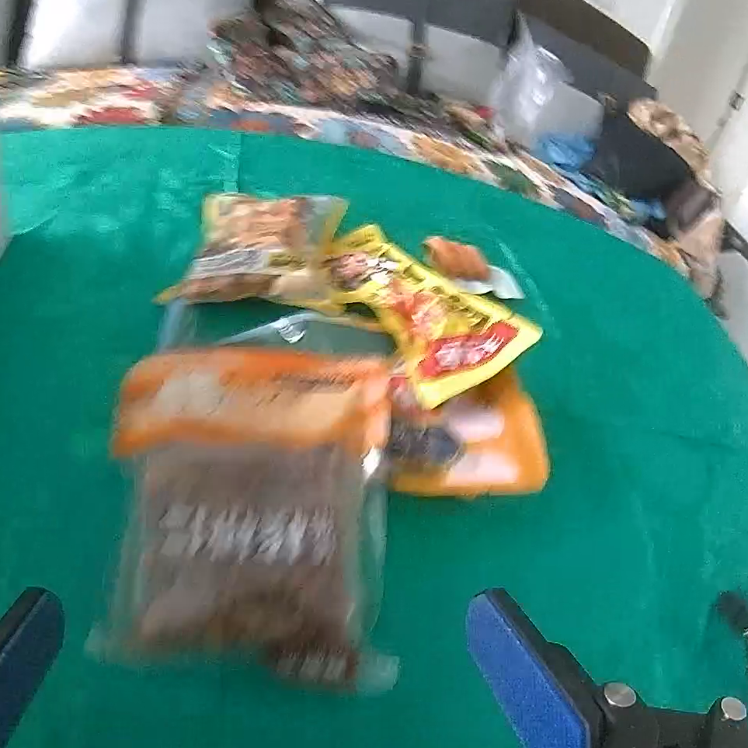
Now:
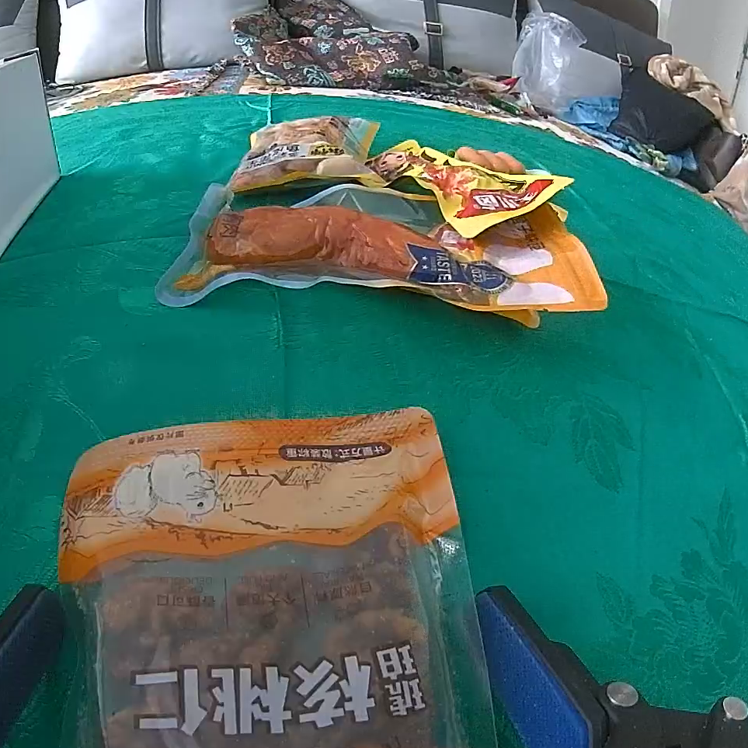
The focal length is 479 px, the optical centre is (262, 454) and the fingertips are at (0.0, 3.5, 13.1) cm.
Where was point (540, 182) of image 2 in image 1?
[506, 327]
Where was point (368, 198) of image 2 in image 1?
[324, 333]
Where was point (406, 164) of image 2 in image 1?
[368, 271]
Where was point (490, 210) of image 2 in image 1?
[451, 371]
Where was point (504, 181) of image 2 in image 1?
[468, 311]
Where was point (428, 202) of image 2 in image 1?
[387, 334]
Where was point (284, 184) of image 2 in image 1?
[238, 300]
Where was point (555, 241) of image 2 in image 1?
[509, 399]
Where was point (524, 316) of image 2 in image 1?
[470, 494]
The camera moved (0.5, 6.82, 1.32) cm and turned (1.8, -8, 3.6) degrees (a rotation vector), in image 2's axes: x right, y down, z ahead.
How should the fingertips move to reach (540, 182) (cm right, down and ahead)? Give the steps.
Same point in image 1: (506, 327)
Lens distortion: too large to triangulate
Depth by eye ≈ 17.1 cm
Right of the camera ≈ 13.2 cm
Down from the camera ≈ -12.9 cm
Offset = (right, down, depth) - fingertips = (13.2, -12.9, 17.1) - (0.0, 3.5, 13.1) = (13.2, -16.4, 4.0) cm
If I closed now, would that point be between the fingertips? no
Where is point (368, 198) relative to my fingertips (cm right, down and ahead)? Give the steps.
Same point in image 1: (324, 333)
Lens distortion: too large to triangulate
Depth by eye ≈ 19.4 cm
Right of the camera ≈ 4.9 cm
Down from the camera ≈ -11.8 cm
Offset = (right, down, depth) - fingertips = (4.9, -11.8, 19.4) - (0.0, 3.5, 13.1) = (4.9, -15.3, 6.3) cm
If I closed now, would that point be between the fingertips? no
